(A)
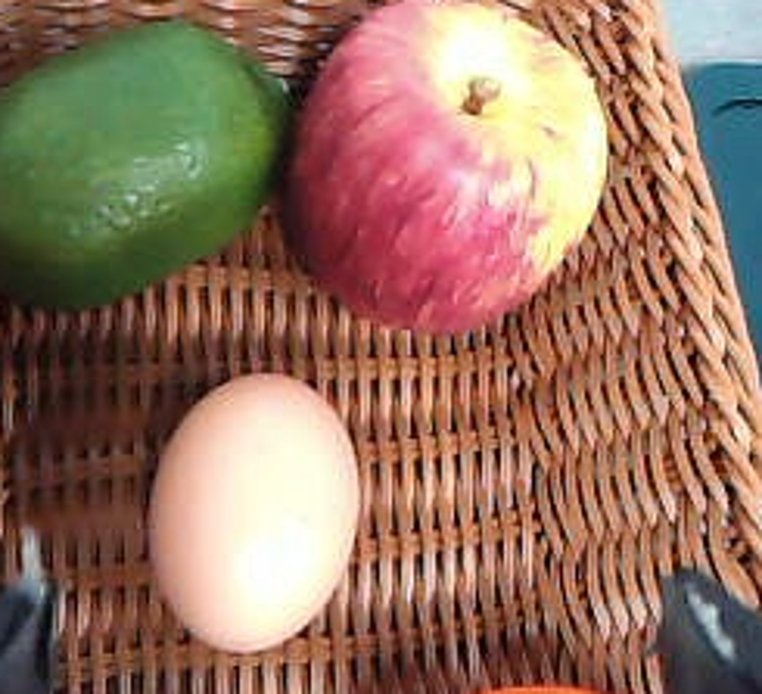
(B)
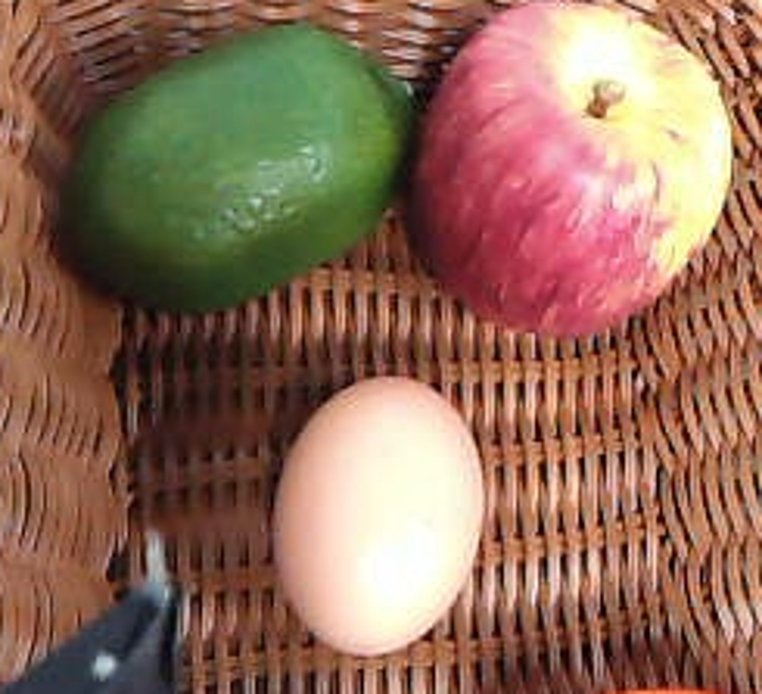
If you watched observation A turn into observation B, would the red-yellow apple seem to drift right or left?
right
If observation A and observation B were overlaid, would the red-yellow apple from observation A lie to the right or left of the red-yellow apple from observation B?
left
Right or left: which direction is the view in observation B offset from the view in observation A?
left
